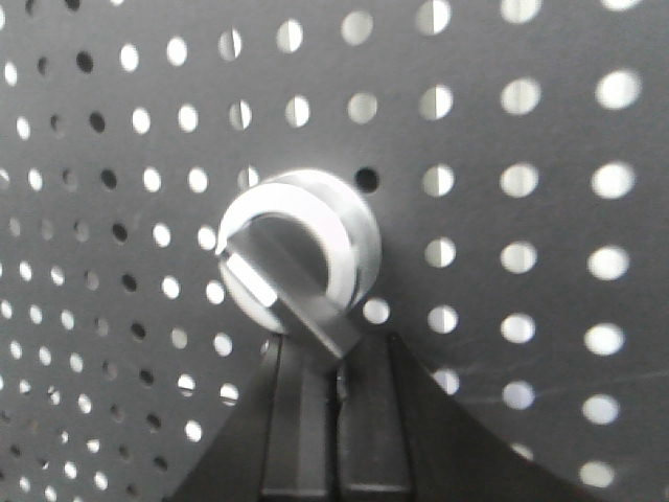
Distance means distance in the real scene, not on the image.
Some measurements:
Input: So how far is the point at (516,160) from the point at (648,423)?
Output: 6.3 cm
Input: Would you say the point at (439,368) or the point at (516,160) is farther from the camera?
Output: The point at (439,368)
Input: How far from the camera would you say the point at (132,69) is?
Output: 13.8 cm
Input: What is the distance between the camera and the point at (340,279)?
Output: 11.1 cm
